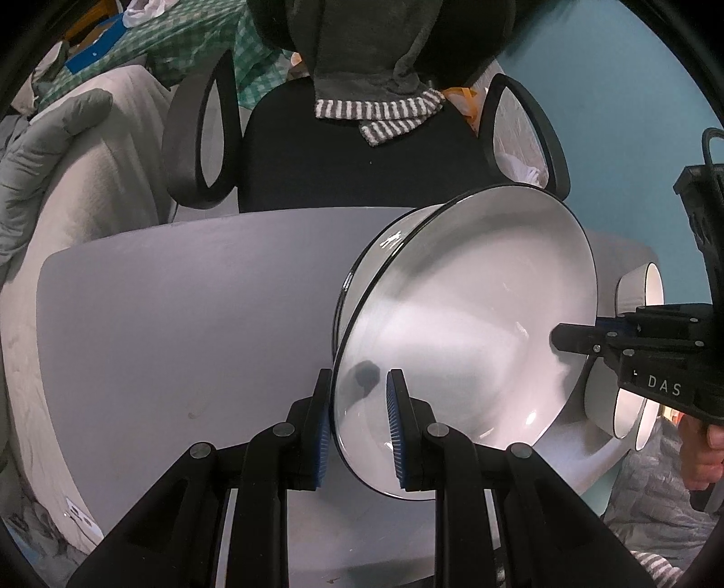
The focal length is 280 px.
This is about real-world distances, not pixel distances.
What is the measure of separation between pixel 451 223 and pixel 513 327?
8.1cm

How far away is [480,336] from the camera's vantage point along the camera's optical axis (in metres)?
0.144

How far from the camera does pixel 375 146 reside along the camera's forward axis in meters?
0.439

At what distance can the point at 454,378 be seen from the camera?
142 millimetres

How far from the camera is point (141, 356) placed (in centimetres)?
15.9

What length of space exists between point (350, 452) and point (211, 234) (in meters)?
0.167

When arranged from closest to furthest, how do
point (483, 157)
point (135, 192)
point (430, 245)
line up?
point (430, 245), point (483, 157), point (135, 192)

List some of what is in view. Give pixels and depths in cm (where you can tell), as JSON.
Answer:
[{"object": "grey table", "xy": [181, 326], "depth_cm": 16.8}, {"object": "bed", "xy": [54, 149]}, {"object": "black office chair", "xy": [362, 149], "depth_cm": 43.5}]

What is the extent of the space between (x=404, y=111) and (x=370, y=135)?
0.091m

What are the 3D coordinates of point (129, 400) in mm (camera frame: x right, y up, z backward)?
(-183, -75, -154)

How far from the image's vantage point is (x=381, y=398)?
0.420 ft

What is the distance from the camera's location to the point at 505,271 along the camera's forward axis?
137mm

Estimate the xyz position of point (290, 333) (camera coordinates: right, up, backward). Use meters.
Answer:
(-0.048, -0.019, -0.184)

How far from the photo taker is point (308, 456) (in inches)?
2.75

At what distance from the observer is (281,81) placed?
84.5 cm

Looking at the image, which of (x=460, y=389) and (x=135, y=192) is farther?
(x=135, y=192)

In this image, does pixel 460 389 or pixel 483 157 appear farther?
pixel 483 157

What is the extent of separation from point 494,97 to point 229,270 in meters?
0.586
